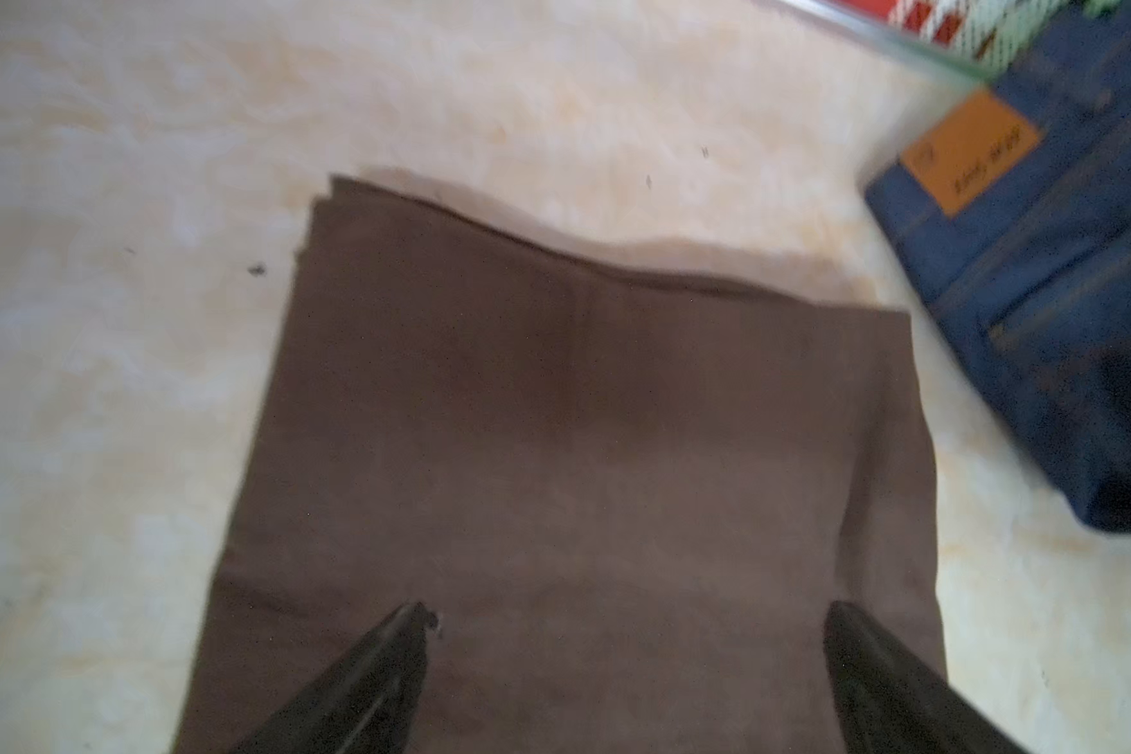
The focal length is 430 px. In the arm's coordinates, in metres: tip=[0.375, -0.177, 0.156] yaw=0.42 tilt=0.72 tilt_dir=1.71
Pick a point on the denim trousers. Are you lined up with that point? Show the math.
Denim trousers: pixel (1082, 301)
Spot straight below the gripper: (574, 561)
Gap right in the picture ≈ 0.311 m
Gap up in the picture ≈ 0.130 m
Picture right, in the arm's axes = (cos(yaw), sin(yaw)) = (cos(0.42), sin(0.42)) = (0.913, 0.408)
Picture up, in the arm's axes = (-sin(yaw), cos(yaw)) = (-0.408, 0.913)
Move = gap right · picture right + gap up · picture up = 0.311 · (0.913, 0.408) + 0.130 · (-0.408, 0.913) = (0.231, 0.246) m
Goal = tip + move = (0.375, -0.177) + (0.231, 0.246) = (0.606, 0.069) m
Length of the move = √(0.231² + 0.246²) = 0.337 m
Lined up (within 0.02 m)? 0.337 ≥ 0.02, so no
